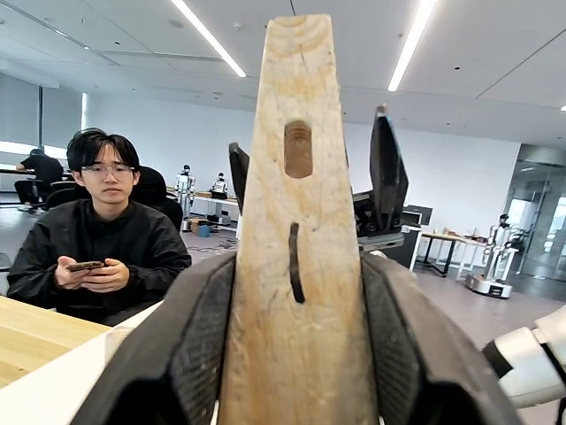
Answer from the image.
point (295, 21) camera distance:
12.5 centimetres
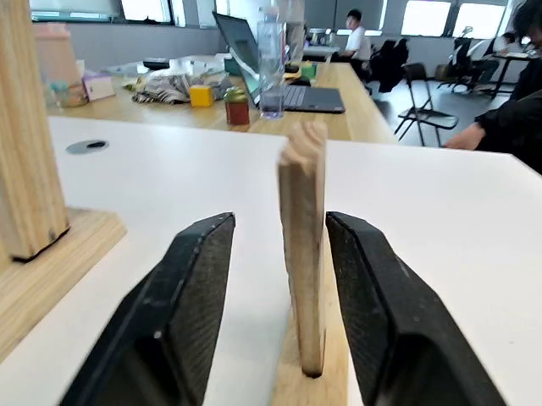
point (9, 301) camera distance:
15.2 centimetres
